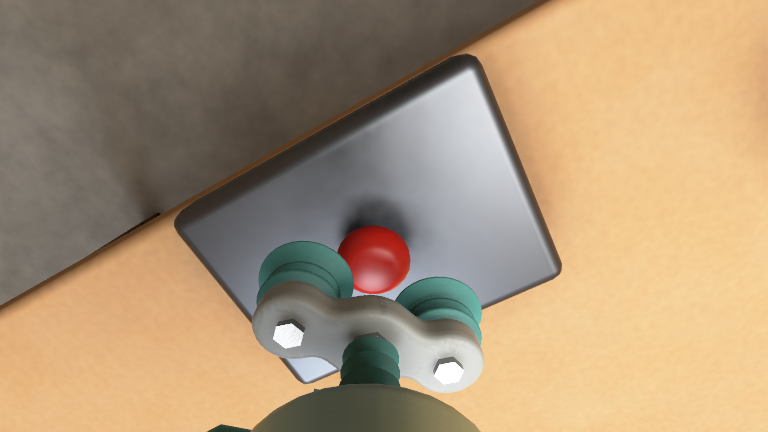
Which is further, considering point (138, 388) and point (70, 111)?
point (70, 111)

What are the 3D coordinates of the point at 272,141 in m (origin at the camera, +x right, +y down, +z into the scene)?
(-0.293, -0.196, 0.962)

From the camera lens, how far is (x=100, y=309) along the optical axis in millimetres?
224

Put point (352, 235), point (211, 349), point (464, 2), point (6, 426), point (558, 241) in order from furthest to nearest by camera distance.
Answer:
point (464, 2), point (6, 426), point (211, 349), point (558, 241), point (352, 235)

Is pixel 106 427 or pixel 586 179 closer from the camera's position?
pixel 586 179

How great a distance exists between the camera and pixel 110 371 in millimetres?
242

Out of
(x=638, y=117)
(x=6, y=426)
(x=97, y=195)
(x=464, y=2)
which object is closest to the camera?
(x=638, y=117)

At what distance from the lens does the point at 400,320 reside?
0.105m

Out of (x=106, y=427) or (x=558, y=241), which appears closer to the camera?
(x=558, y=241)

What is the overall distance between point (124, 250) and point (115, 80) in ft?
3.058

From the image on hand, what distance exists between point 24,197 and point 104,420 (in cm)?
111.3

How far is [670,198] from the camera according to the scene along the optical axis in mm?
201

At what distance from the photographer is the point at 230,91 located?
91.5 centimetres

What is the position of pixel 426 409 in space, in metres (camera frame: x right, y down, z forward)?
(0.007, 0.032, 0.061)

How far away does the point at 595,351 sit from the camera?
240mm

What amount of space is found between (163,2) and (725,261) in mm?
1079

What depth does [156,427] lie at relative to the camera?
26.1cm

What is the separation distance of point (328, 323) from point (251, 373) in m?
0.175

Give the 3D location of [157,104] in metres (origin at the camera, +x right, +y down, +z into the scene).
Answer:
(-0.572, -0.282, 0.925)

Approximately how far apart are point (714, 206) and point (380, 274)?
192mm

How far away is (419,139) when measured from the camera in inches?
6.15

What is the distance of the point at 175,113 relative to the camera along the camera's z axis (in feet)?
3.062

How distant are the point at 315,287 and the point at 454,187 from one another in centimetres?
8.3
